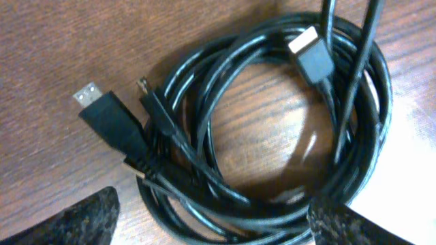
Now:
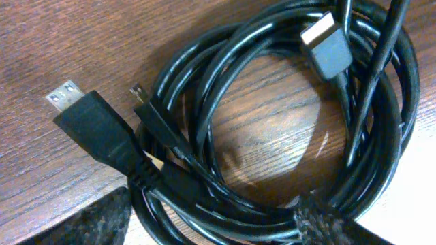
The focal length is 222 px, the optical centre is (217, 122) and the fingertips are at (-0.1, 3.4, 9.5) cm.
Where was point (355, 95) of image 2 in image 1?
[339, 98]
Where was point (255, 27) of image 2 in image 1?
[250, 38]
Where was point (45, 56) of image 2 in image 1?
[75, 66]
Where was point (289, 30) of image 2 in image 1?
[279, 42]
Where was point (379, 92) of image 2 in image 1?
[360, 96]
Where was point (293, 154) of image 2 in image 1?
[290, 150]
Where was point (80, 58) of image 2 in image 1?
[103, 68]
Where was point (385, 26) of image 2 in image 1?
[360, 40]
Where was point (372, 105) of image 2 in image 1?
[355, 107]
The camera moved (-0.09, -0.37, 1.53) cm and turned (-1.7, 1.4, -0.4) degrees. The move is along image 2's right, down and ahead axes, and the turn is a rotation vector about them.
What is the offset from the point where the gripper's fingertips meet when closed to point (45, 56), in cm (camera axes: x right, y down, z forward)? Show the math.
Match in image 1: (75, 66)
Lens distortion: small
Without the rotation = (75, 66) rotated by (1.7, -1.4, 0.4) degrees = (66, 57)
Shift in x = 66 - 45 = 21 px
Pixels from centre = 66 - 217 = -151 px
Depth = (focal length * move right - pixels from centre * move ahead) / shift = (222 * (-0.09) - (-151) * 1.53) / 21 = (-19.98 - (-231.03)) / 21 = 211.05 / 21 = 10.1 cm
Right of the camera: about -8.0 cm
Down from the camera: about -3.1 cm
Offset = (right, down, depth) - fingertips = (-8.0, -3.1, 10.1) - (-0.1, 3.4, 9.5) = (-7.9, -6.5, 0.6) cm
Between the fingers? no
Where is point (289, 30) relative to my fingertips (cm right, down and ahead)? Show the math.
Match in image 1: (279, 42)
Lens distortion: small, but the parallax is too slight for a reliable depth
Depth: about 9.5 cm
Right of the camera = (x - centre x) * depth / focal length = (289 - 217) * 9.5 / 222 = 3.1 cm
Down from the camera = (y - centre y) * depth / focal length = (30 - 122) * 9.5 / 222 = -3.9 cm
Offset = (right, down, depth) - fingertips = (3.1, -3.9, 9.5) - (-0.1, 3.4, 9.5) = (3.2, -7.3, 0.0) cm
Between the fingers? no
